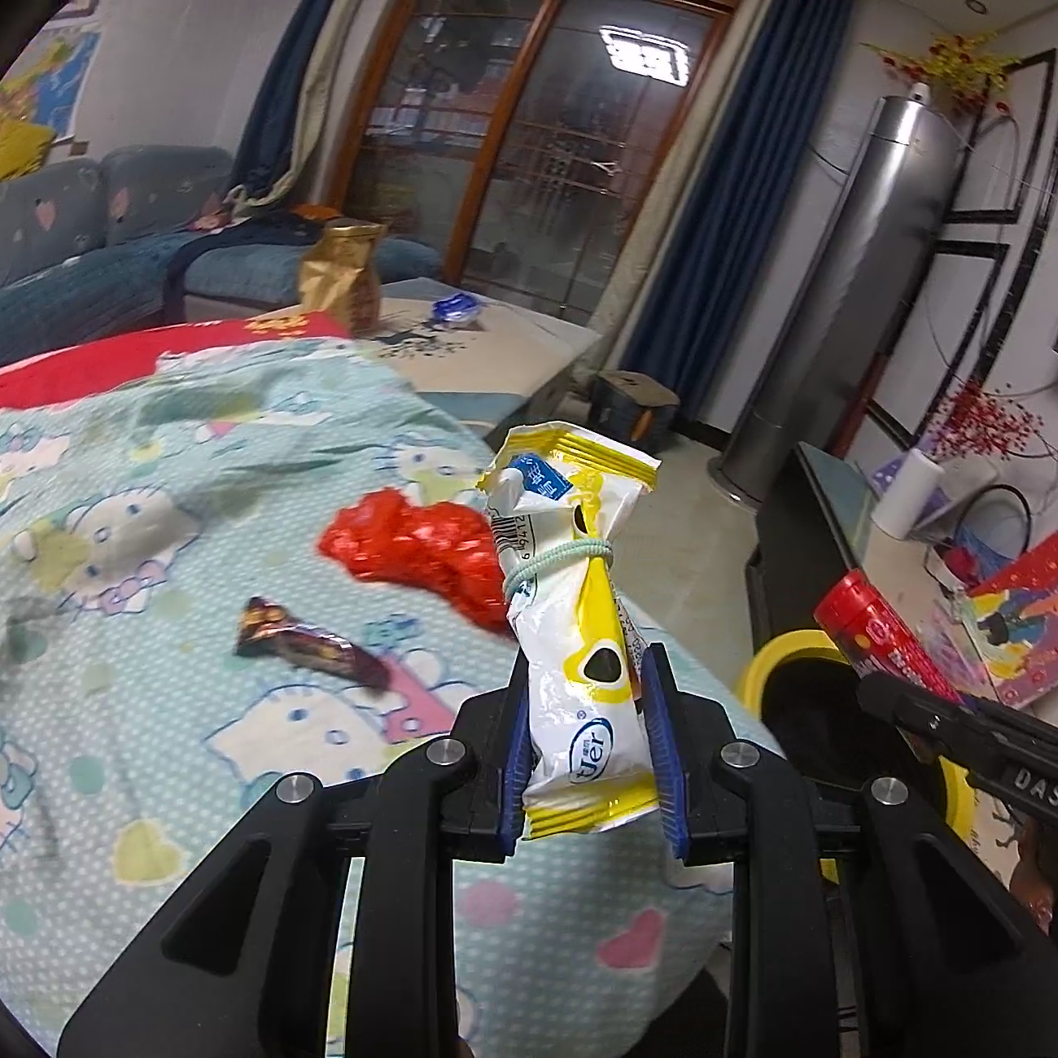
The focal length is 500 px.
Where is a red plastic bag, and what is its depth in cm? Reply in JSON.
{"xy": [440, 548], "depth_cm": 24.5}
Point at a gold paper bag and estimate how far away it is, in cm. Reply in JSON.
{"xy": [336, 273], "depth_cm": 81.1}
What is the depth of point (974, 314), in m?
1.116
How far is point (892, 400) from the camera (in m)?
1.573
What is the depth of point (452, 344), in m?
1.057
